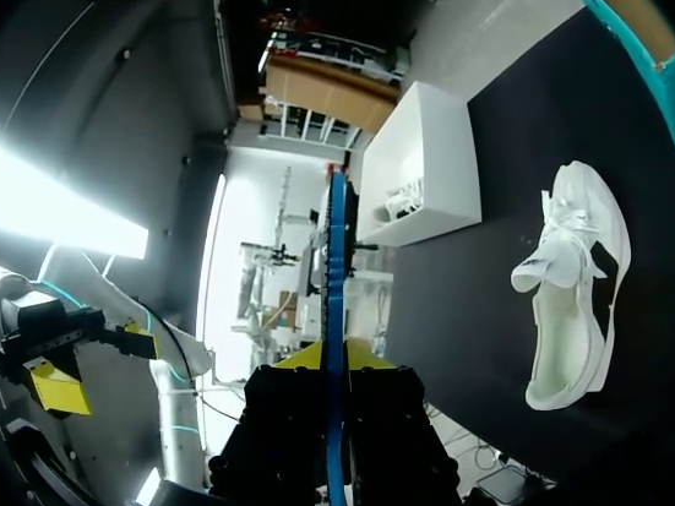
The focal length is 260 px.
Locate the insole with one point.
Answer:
(335, 279)

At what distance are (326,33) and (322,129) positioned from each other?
242.0cm

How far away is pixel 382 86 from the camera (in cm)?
295.7

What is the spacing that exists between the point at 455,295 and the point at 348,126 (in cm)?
542.5

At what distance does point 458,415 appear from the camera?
40.0 centimetres

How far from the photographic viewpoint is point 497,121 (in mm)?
395

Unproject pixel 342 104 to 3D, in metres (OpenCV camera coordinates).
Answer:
(0.070, -2.104, 3.261)

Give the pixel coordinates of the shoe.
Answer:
(573, 293)

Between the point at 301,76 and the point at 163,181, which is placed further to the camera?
the point at 163,181

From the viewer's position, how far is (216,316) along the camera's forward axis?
4.63 meters

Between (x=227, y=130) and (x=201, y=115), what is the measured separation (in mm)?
804

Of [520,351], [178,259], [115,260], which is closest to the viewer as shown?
[520,351]

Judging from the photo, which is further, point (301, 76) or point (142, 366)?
point (142, 366)

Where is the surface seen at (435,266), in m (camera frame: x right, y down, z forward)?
(0.235, 0.033, 0.592)

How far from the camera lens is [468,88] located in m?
1.58

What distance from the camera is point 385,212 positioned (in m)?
0.72

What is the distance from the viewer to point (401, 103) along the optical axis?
1.738 feet

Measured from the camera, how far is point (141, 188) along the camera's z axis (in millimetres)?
2927

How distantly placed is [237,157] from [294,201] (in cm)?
161.6
